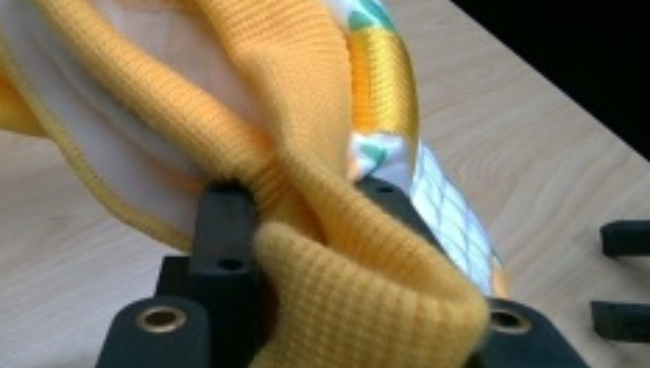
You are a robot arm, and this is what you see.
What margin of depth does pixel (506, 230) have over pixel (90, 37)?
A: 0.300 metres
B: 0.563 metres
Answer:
A: 0.300 metres
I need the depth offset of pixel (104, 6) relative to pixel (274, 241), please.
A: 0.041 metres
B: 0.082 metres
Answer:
A: 0.041 metres
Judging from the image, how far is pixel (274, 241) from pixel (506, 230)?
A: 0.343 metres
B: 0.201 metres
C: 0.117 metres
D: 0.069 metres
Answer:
A: 0.343 metres
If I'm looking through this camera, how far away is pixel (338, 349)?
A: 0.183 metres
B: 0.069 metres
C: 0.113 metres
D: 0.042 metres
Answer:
B: 0.069 metres
